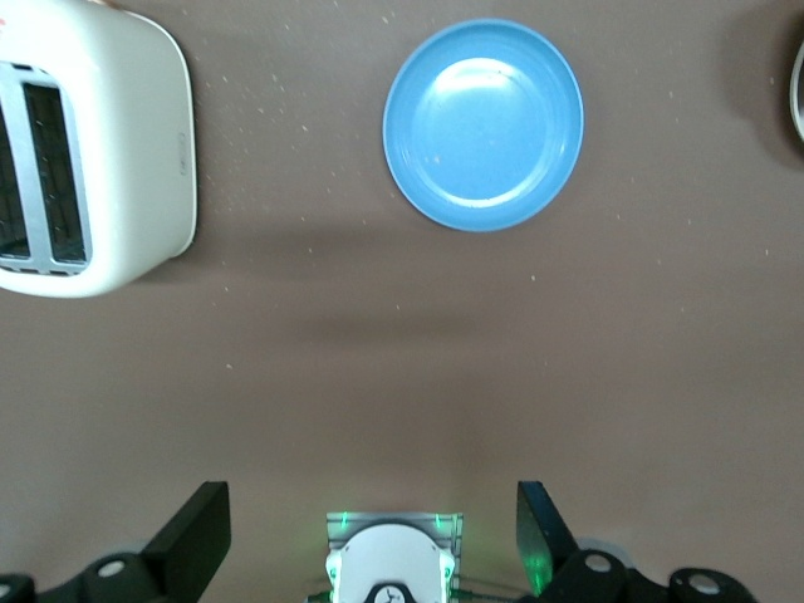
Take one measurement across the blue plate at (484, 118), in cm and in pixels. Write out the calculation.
Physical size ~ 20.0 cm
Edges: (383, 125), (583, 125)
Size in pixels = 583 - 383 = 200 px
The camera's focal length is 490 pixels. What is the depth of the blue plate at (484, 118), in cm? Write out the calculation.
Depth = focal length * physical size / size in pixels = 490 * 20.0 / 200 = 49.0 cm
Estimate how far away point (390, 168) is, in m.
0.513
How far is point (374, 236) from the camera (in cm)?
54.0
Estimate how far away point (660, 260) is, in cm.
56.1
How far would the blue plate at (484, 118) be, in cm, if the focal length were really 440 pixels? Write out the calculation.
Depth = focal length * physical size / size in pixels = 440 * 20.0 / 200 = 44.0 cm
